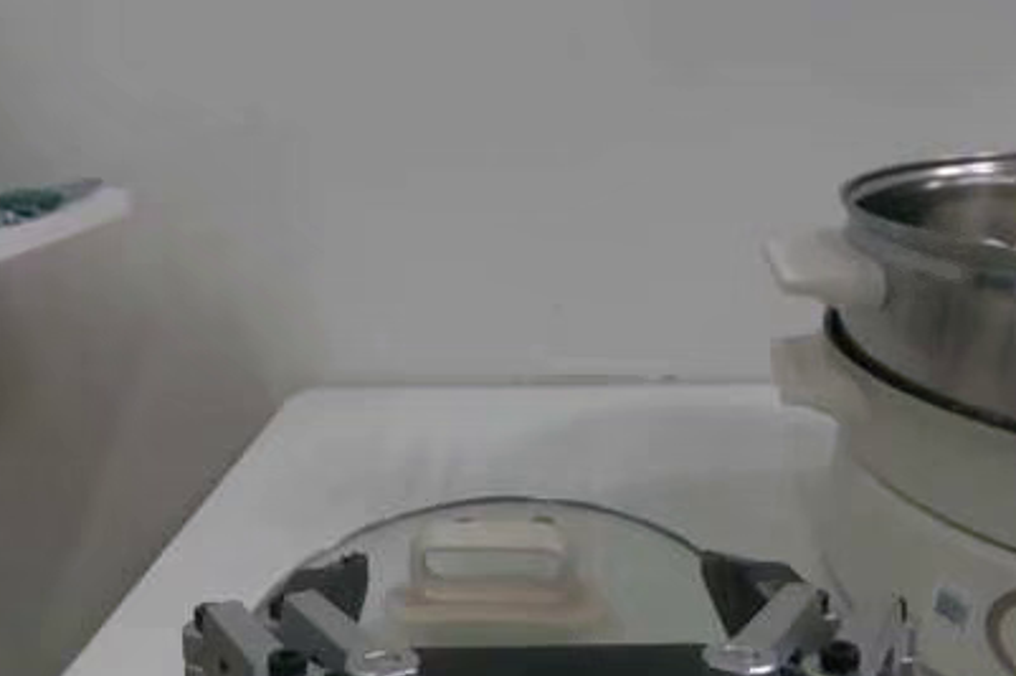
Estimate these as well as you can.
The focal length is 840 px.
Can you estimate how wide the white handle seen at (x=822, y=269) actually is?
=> About 0.049 metres across.
